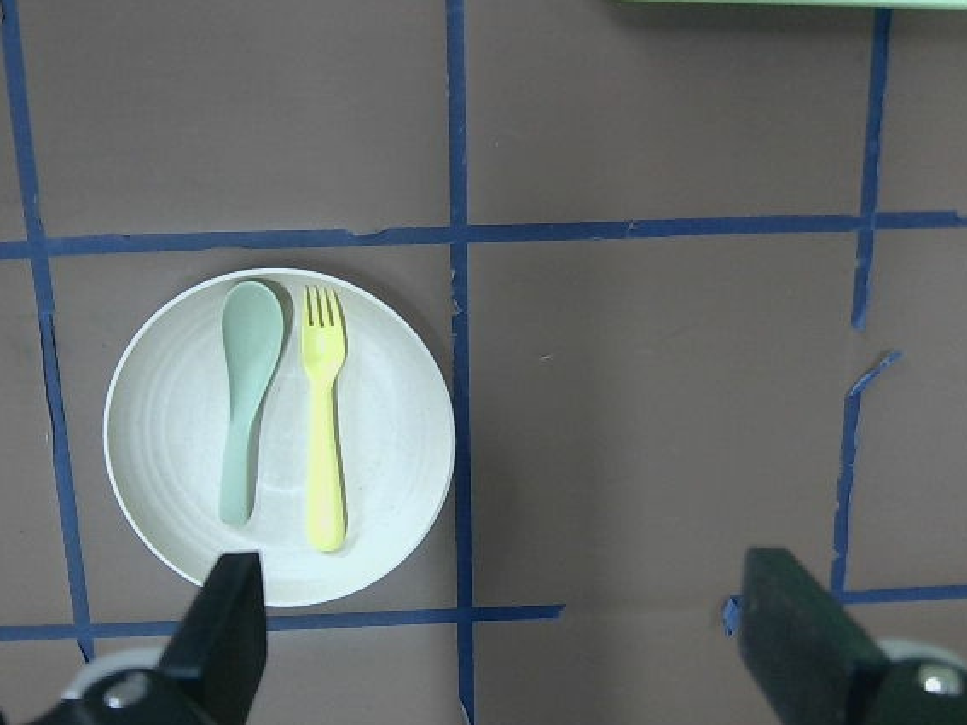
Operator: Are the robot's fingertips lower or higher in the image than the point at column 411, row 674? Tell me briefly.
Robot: In the image, the robot's fingertips appear higher than the point at column 411, row 674.
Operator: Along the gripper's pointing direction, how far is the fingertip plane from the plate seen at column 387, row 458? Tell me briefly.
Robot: 31.1 cm more.
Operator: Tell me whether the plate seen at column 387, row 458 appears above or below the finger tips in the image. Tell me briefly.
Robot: The plate seen at column 387, row 458 appears above the finger tips in the image.
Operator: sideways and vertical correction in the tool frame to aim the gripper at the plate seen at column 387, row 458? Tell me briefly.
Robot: Move the gripper 5.2 cm left and 7.5 cm down.
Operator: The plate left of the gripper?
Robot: yes
